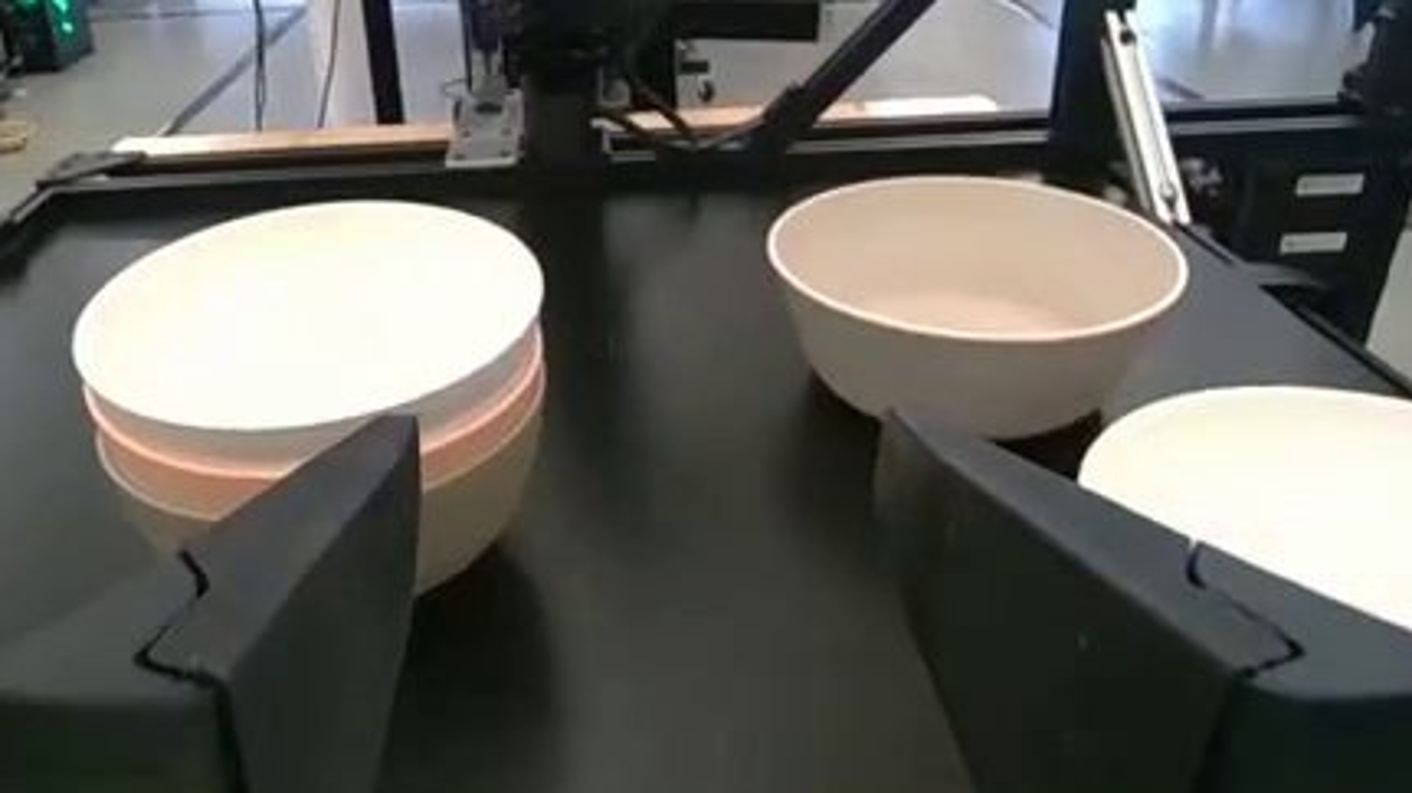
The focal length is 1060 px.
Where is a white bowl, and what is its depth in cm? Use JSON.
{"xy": [984, 290], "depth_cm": 53.2}
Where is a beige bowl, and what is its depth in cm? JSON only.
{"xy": [479, 466], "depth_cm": 32.9}
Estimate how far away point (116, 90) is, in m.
4.847
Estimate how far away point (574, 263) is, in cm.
63.9
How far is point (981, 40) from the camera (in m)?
3.776
